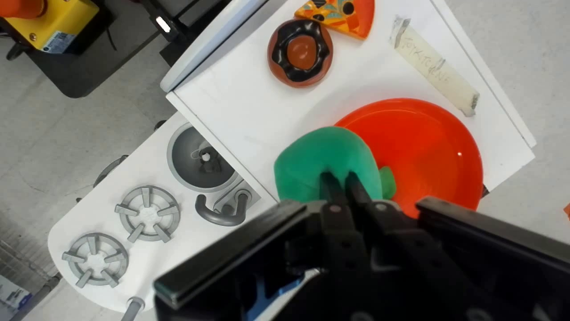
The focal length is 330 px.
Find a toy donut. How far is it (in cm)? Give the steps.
Location: (299, 54)
Endpoints: (300, 19), (300, 87)
Apparent span = 87 - 19 = 68 px
Real span ≈ 5.7 cm
Depth = focal length × real span / apparent span = 330 × 5.7 / 68 = 27.7 cm
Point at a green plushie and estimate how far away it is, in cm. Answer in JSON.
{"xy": [318, 154], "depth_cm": 17.4}
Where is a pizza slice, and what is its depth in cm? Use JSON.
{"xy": [345, 15], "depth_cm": 28.7}
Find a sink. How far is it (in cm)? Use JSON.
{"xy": [200, 155], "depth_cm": 75.2}
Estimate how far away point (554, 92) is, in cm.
117.0
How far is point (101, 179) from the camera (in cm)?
75.0
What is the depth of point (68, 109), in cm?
108.7
